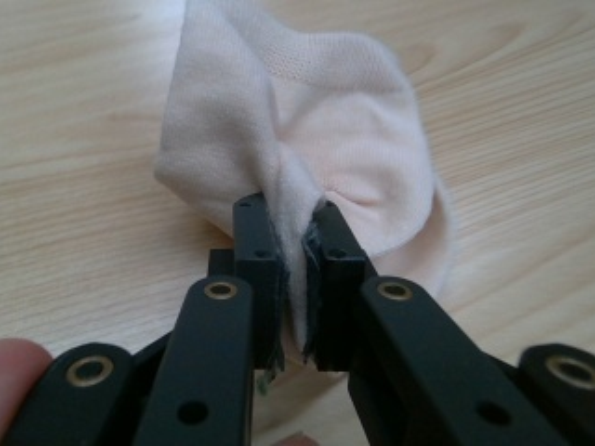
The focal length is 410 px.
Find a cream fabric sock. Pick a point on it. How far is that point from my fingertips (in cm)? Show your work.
Where the fingertips would meet: at (276, 249), depth ≈ 11.4 cm
Cream fabric sock: at (292, 125), depth ≈ 11.2 cm
Forward = object depth − fingertip depth = 11.2 − 11.4 = -0.2 cm
Right of the fingertips ≈ 0.5 cm
Down from the fingertips ≈ -3.5 cm
Distance = √(forward² + right² + down²) = √((-0.2)² + 0.5² + (-3.5)²) = 3.5 cm
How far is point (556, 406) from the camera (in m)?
0.05
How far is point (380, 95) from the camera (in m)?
0.11
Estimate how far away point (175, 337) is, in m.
0.06
